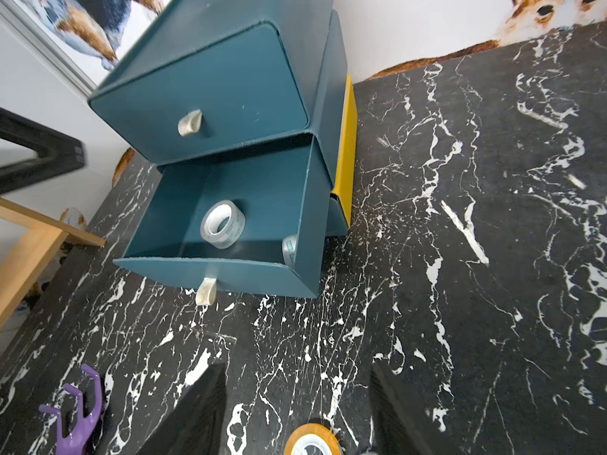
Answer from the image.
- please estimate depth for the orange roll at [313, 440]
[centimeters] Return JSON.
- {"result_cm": 22.3}
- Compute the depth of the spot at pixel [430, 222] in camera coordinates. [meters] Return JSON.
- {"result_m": 0.292}
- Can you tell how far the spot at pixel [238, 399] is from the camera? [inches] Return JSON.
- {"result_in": 10.6}
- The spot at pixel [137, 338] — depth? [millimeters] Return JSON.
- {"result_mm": 362}
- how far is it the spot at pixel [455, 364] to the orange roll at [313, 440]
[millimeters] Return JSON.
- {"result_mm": 138}
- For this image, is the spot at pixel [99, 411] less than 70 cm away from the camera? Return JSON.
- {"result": true}
